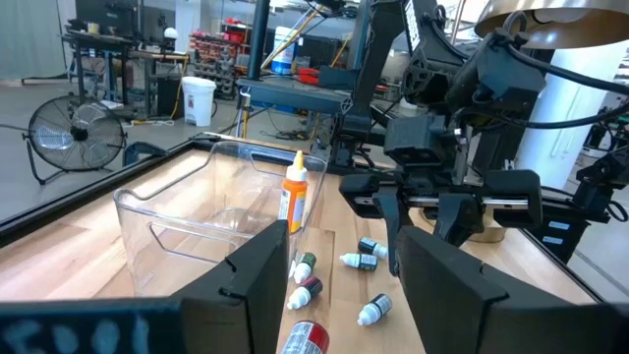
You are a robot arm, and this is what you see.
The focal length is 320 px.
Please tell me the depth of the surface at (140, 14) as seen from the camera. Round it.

2.05 m

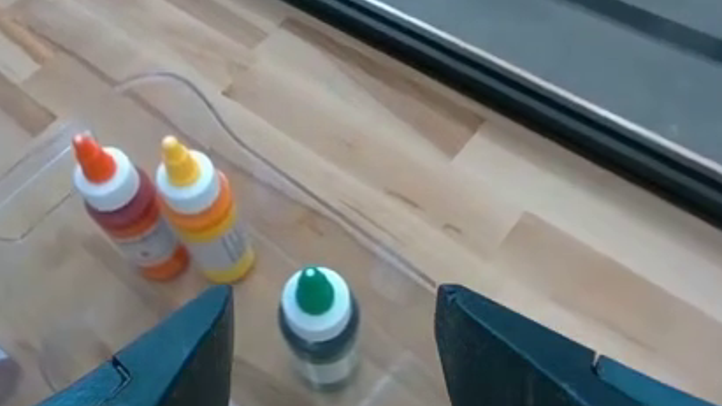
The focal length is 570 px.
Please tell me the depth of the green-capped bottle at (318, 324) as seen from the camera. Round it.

0.22 m

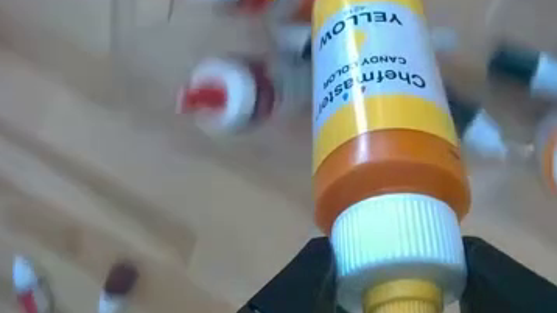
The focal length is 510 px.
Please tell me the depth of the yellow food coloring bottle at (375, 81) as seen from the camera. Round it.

0.11 m

